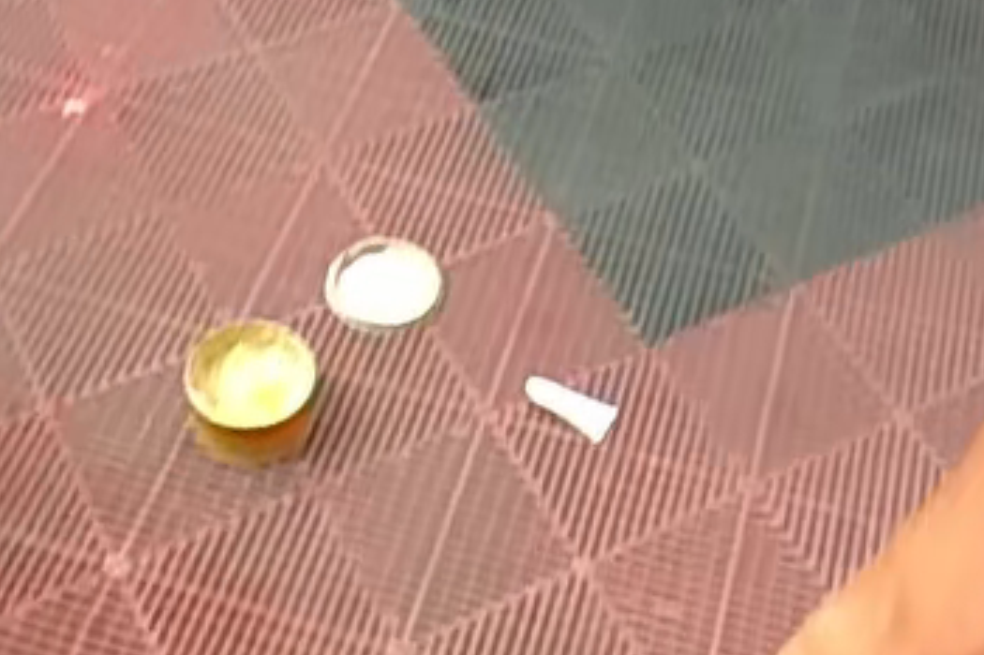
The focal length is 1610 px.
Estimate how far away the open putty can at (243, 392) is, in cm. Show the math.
Edge pixels: (254, 318), (254, 467)
True span ≈ 14.9 cm
Span in the image = 467 - 318 = 149 px
Distance from the camera = focal length · true span / span in the image = 1610 · 14.9 / 149 = 161.0 cm
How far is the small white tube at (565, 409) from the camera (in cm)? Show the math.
Edge pixels: (523, 389), (613, 425)
True span ≈ 10.1 cm
Span in the image = √((613 - 523)² + (425 - 389)²) = 97 px
Distance from the camera = focal length · true span / span in the image = 1610 · 10.1 / 97 = 167.6 cm
